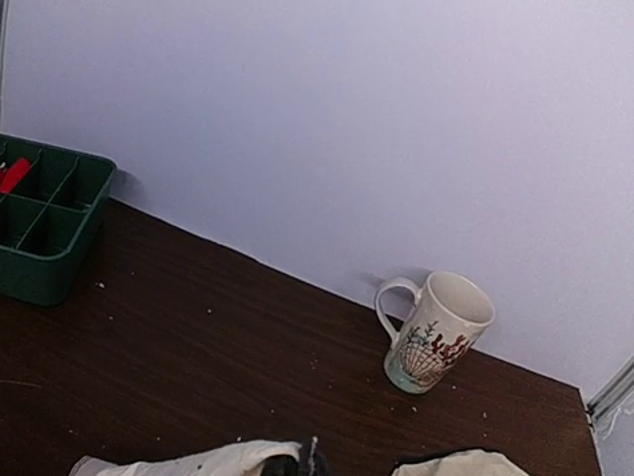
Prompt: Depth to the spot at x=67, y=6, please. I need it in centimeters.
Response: 53.9 centimeters

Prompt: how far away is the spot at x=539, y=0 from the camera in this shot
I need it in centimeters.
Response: 43.5 centimeters

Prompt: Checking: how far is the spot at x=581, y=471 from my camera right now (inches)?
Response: 20.0 inches

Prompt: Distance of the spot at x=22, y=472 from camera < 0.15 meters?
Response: no

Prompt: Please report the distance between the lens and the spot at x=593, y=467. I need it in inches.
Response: 20.5 inches

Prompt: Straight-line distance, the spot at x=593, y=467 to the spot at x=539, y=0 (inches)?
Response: 24.7 inches

